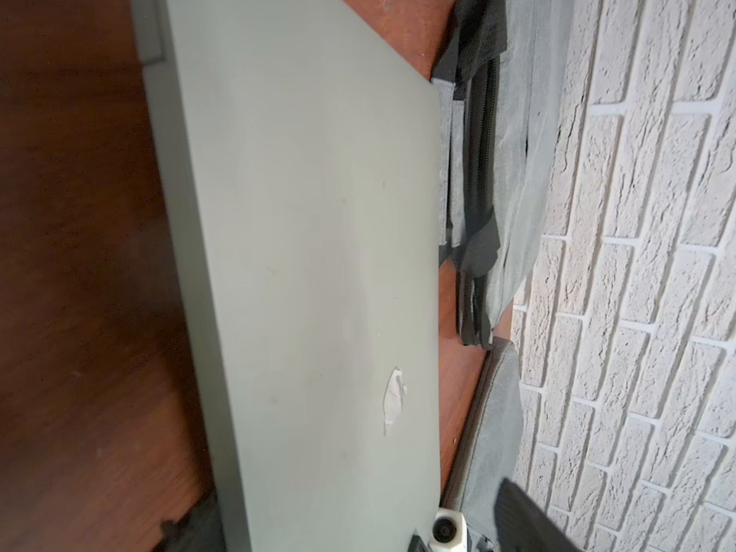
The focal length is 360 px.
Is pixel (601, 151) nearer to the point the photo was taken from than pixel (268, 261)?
No
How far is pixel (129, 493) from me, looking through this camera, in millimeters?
106 millimetres
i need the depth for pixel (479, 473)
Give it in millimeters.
467 millimetres
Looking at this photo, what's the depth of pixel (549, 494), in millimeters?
810 millimetres
